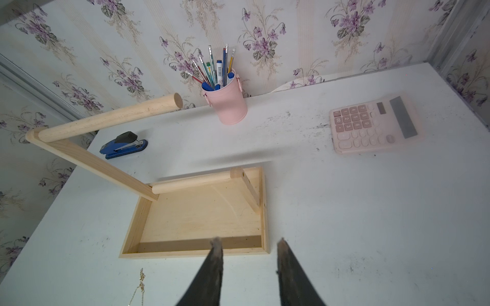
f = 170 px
Operator: Is the TCP nearer the pink calculator or the pale wooden display stand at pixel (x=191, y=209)?
Robot: The pale wooden display stand
